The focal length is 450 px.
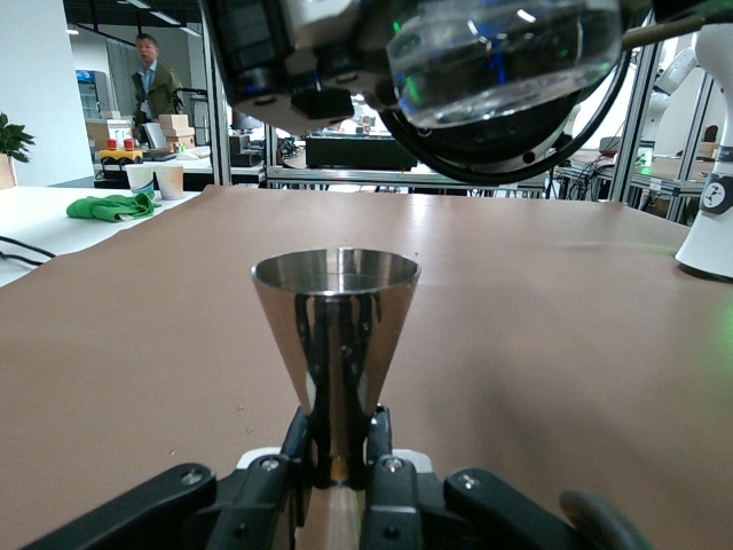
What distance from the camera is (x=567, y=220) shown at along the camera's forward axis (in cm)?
102.5

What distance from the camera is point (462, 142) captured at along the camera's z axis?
0.247m

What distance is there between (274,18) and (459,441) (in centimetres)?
27.1

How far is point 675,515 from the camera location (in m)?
0.254

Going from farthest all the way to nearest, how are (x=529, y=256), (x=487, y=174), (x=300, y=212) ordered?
1. (x=300, y=212)
2. (x=529, y=256)
3. (x=487, y=174)

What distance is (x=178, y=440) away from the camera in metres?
0.296

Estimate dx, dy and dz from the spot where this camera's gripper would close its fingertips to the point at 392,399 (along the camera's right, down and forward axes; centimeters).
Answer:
(2.8, 3.2, 18.6)

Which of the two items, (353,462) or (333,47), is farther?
(333,47)

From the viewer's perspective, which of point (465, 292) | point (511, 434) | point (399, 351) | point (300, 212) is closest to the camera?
point (511, 434)

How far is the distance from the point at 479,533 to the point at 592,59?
5.64 inches

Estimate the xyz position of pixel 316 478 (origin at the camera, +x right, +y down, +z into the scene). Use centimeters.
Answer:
(-1.6, 6.0, 13.3)

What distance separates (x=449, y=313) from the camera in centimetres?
51.0

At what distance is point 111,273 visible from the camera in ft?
1.969

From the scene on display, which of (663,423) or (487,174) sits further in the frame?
(663,423)

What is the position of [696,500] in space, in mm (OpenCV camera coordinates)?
(196, 132, 264)

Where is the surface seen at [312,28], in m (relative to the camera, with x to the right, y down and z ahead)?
(-0.022, -0.097, 0.169)

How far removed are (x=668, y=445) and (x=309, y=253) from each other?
310 mm

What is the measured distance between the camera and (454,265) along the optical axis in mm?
686

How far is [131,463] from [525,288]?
1.616 feet

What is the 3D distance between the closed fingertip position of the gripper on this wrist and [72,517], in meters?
0.180

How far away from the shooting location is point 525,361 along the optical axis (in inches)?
16.25

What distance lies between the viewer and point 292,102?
193 mm

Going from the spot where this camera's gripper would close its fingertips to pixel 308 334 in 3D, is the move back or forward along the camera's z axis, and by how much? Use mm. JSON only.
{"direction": "back", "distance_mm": 58}

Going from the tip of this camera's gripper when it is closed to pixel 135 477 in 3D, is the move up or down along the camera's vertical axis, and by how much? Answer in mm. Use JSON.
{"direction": "down", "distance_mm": 57}

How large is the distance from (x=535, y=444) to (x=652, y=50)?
1.267 m

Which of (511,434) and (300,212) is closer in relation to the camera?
(511,434)

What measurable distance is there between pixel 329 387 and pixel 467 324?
390 mm
